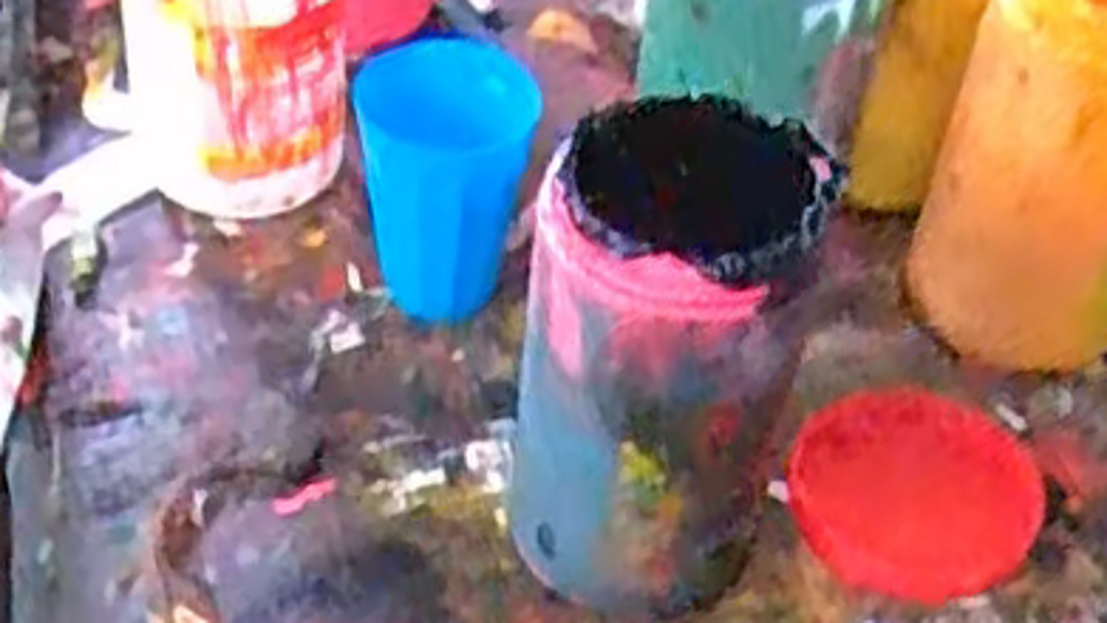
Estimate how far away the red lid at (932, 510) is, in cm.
64.1
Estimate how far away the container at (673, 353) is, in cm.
56.8
